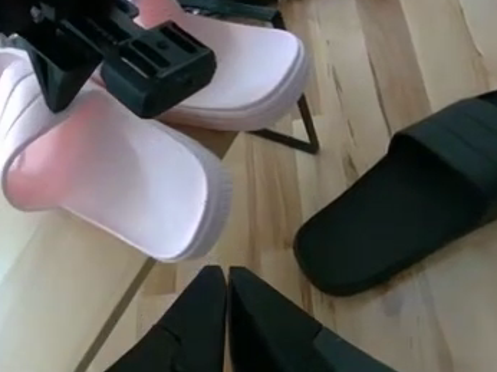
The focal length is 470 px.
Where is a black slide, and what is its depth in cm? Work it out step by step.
Pixel: (481, 157)
Edge pixels: (415, 125), (472, 229)
Size in pixels = sqrt((472 - 415)**2 + (229 - 125)**2) = 119 px
Actual size ~ 9.4 cm
Distance = focal length * actual size / size in pixels = 470 * 9.4 / 119 = 37.1 cm
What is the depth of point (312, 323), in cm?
7.6
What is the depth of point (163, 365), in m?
0.061
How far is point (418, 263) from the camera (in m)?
0.391
